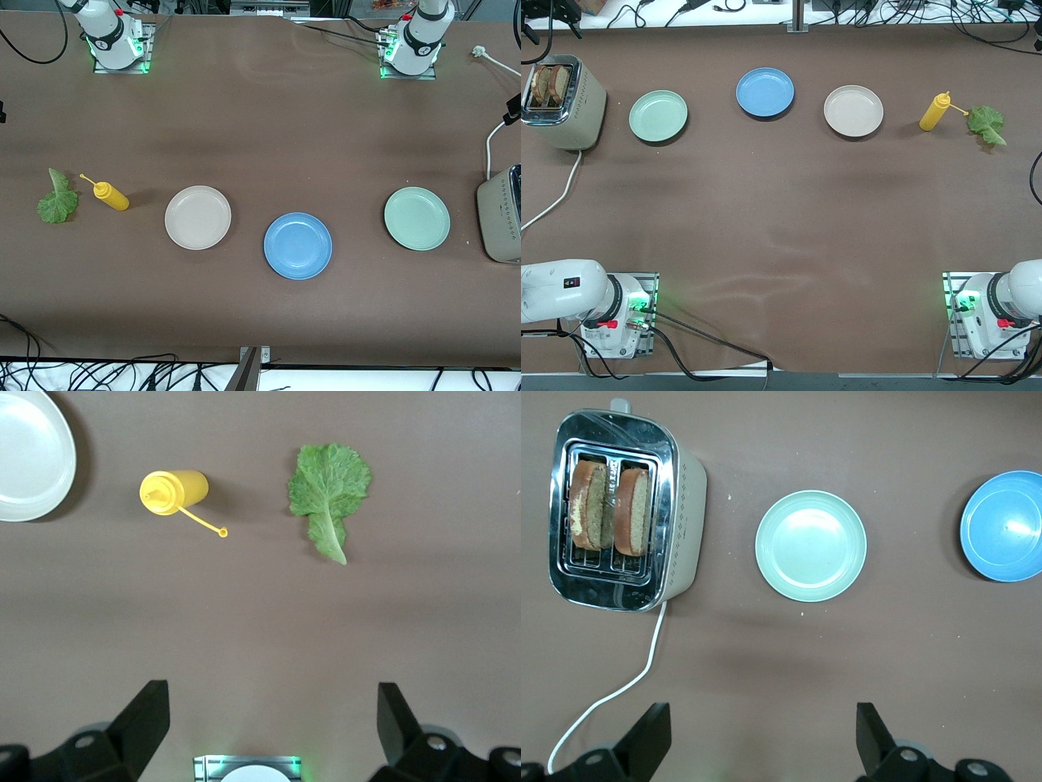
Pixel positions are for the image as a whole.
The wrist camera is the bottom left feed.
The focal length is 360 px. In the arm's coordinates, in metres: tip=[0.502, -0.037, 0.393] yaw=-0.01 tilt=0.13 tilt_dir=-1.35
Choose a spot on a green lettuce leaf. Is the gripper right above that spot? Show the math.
Green lettuce leaf: pixel (328, 493)
Going straight down, the gripper lands at: (282, 536)
Error right in the picture ≈ 0.066 m
Error up in the picture ≈ 0.066 m
Picture right, in the arm's axes = (cos(yaw), sin(yaw)) = (cos(-0.01), sin(-0.01)) = (1.000, -0.010)
Picture up, in the arm's axes = (-sin(yaw), cos(yaw)) = (0.010, 1.000)
Move = error right · picture right + error up · picture up = 0.066 · (1.000, -0.010) + 0.066 · (0.010, 1.000) = (0.067, 0.065) m
Goal = tip + move = (0.502, -0.037) + (0.067, 0.065) = (0.569, 0.028) m
Distance to move = √(0.067² + 0.065²) = 0.093 m
Lined up (within 0.02 m)? 0.093 ≥ 0.02, so no
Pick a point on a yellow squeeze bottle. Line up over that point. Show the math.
Yellow squeeze bottle: pixel (174, 491)
Going straight down, the gripper lands at: (282, 536)
Error right in the picture ≈ -0.111 m
Error up in the picture ≈ 0.078 m
Picture right, in the arm's axes = (cos(yaw), sin(yaw)) = (cos(-0.01), sin(-0.01)) = (1.000, -0.010)
Picture up, in the arm's axes = (-sin(yaw), cos(yaw)) = (0.010, 1.000)
Move = error right · picture right + error up · picture up = -0.111 · (1.000, -0.010) + 0.078 · (0.010, 1.000) = (-0.110, 0.079) m
Goal = tip + move = (0.502, -0.037) + (-0.110, 0.079) = (0.392, 0.042) m
Distance to move = √((-0.110)² + 0.079²) = 0.135 m
Lined up to begin with (within 0.02 m)? 0.135 ≥ 0.02, so no
